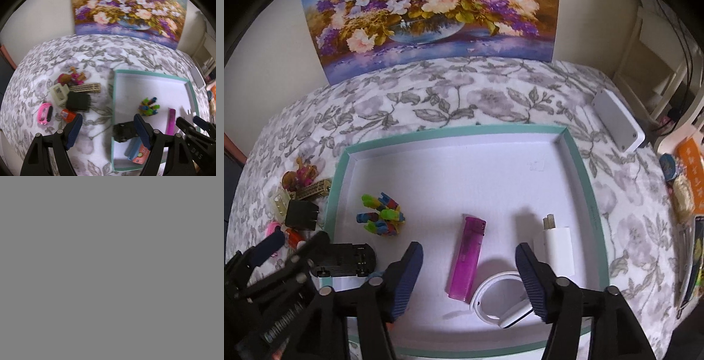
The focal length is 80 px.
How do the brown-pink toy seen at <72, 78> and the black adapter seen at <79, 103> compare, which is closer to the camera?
The black adapter

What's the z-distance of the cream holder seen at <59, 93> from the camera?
18.1 centimetres

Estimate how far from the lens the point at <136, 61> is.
25.9 centimetres

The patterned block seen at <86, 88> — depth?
20.0 centimetres

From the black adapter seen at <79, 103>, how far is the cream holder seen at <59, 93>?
6.1 centimetres

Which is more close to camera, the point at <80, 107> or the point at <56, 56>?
The point at <80, 107>

